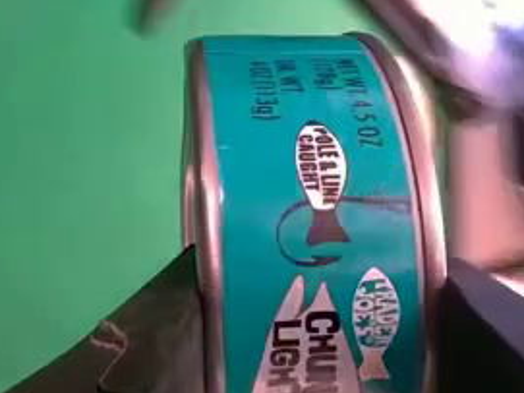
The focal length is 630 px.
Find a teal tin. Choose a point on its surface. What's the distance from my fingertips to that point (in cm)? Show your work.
Where the fingertips would meet: pixel (321, 275), depth ≈ 10.9 cm
Teal tin: pixel (314, 233), depth ≈ 8.7 cm
Ahead = object depth - fingertip depth = 8.7 - 10.9 = -2.2 cm
Right of the fingertips ≈ -0.3 cm
Down from the fingertips ≈ -1.0 cm
Distance = √(ahead² + right² + down²) = √((-2.2)² + (-0.3)² + (-1.0)²) = 2.4 cm
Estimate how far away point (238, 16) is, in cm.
47.7
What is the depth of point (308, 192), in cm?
8.9
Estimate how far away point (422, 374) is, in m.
0.089
